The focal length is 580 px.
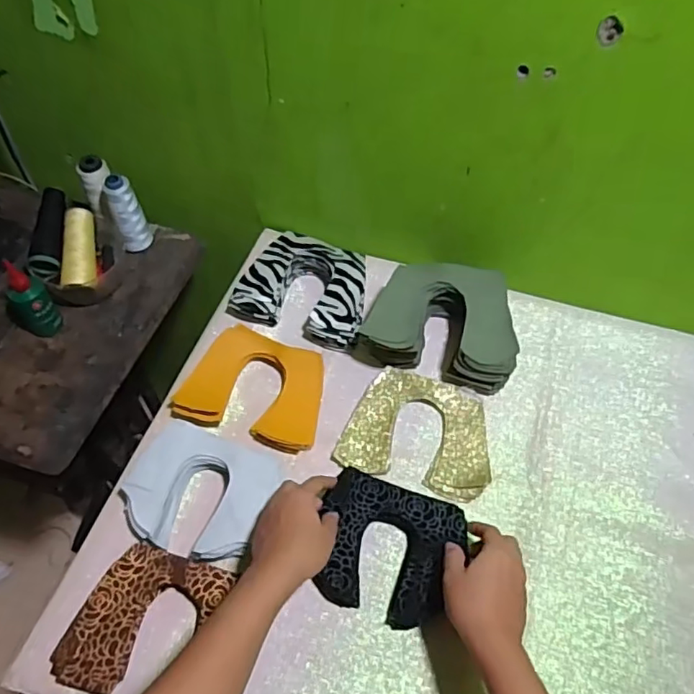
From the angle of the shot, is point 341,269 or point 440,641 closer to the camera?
point 440,641

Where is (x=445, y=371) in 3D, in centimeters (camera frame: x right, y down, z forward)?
(11.8, 3.0, 69.9)

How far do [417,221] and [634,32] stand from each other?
30.9cm

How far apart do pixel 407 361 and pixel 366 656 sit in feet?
1.054

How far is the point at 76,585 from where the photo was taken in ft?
1.820

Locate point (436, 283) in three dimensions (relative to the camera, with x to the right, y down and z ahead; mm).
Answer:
(107, -76, 702)

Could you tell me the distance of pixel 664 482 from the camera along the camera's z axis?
64.2 centimetres

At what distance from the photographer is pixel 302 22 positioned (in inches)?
23.80

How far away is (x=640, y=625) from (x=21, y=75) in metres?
1.009

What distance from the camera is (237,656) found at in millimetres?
401

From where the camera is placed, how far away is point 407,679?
1.725 ft

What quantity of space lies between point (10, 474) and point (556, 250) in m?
1.373

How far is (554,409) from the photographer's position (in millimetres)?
686

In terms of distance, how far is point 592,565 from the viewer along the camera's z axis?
23.14 inches

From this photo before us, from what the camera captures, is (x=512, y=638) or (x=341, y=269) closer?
(x=512, y=638)

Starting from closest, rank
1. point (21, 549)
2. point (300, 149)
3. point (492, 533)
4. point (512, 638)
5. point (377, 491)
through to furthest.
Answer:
point (512, 638)
point (492, 533)
point (377, 491)
point (300, 149)
point (21, 549)

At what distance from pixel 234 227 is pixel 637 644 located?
722 millimetres

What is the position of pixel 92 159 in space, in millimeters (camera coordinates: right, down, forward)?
(-343, -252, 771)

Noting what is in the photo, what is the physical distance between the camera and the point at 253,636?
418 mm

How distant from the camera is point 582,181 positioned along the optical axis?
643 millimetres

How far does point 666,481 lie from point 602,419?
91 millimetres

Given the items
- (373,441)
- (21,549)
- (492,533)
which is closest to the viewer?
(492,533)
